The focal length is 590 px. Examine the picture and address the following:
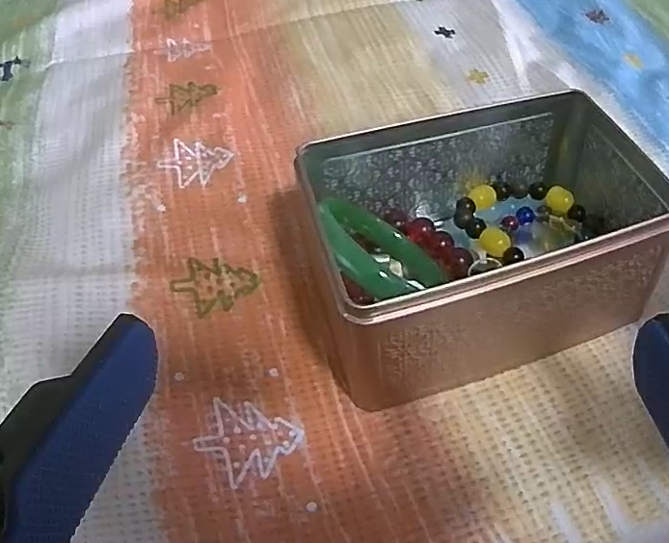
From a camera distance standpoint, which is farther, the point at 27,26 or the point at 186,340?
the point at 27,26

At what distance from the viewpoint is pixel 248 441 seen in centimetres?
22.9

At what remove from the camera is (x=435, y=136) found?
0.848 feet

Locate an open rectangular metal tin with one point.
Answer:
[515,303]

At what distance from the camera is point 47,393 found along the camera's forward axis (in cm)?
8.8

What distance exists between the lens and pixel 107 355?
100 mm

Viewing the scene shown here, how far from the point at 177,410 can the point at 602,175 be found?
0.217 m

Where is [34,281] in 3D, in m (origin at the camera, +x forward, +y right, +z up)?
(0.271, -0.151, -0.011)

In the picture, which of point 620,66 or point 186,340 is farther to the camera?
point 620,66

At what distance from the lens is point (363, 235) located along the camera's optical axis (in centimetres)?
27.9

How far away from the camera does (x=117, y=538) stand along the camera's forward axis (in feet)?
0.654

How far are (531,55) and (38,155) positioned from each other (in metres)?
0.347

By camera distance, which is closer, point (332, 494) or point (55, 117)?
point (332, 494)

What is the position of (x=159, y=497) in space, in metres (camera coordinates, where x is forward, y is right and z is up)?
(0.210, -0.068, -0.089)

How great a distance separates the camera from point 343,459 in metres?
0.225

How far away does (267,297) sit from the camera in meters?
0.275

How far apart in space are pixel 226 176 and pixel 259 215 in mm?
35

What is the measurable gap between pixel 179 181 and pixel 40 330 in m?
0.115
